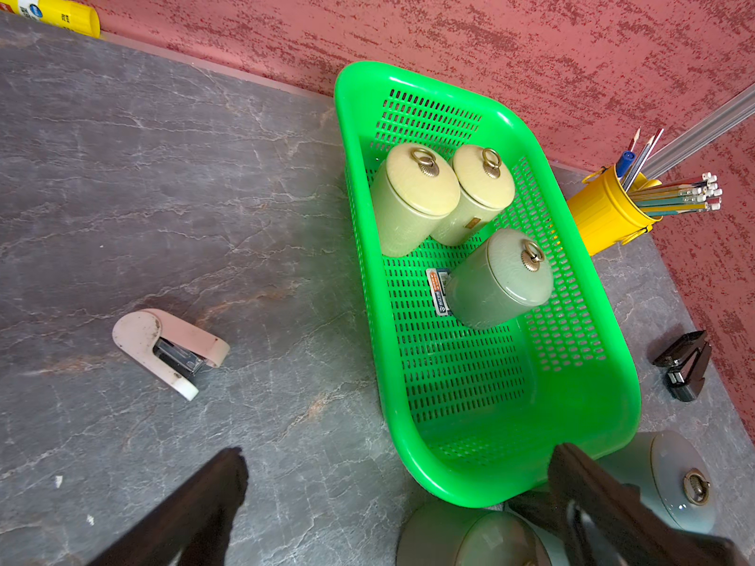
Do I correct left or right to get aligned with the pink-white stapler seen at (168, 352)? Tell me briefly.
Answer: left
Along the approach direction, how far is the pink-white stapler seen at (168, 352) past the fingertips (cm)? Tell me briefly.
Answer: The pink-white stapler seen at (168, 352) is 11.6 centimetres ahead.
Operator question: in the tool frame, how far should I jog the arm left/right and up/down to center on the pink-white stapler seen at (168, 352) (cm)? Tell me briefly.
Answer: Move 16.1 centimetres left and 5.5 centimetres down.
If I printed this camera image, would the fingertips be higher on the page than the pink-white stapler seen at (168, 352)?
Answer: No.
